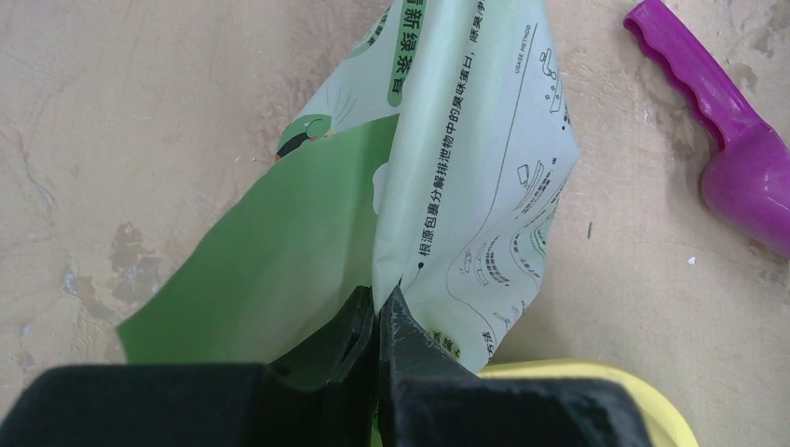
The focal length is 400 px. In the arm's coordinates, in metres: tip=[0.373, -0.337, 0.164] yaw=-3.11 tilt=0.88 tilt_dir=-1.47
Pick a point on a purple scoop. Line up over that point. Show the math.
Purple scoop: pixel (747, 171)
Going straight down, the gripper lands at: (405, 271)
Gap right in the image ≈ 0.213 m
Gap up in the image ≈ 0.064 m
Image right, in the arm's axes = (cos(yaw), sin(yaw)) = (cos(-3.11), sin(-3.11)) = (-1.000, -0.032)
Image up, in the arm's axes = (-sin(yaw), cos(yaw)) = (0.032, -1.000)
Move = gap right × image right + gap up × image up = 0.213 × (-1.000, -0.032) + 0.064 × (0.032, -1.000) = (-0.211, -0.071) m
New position = tip + move = (0.373, -0.337) + (-0.211, -0.071) = (0.162, -0.408) m
Distance to move = √((-0.211)² + (-0.071)²) = 0.223 m
Lined up already (within 0.02 m)? 0.223 ≥ 0.02, so no
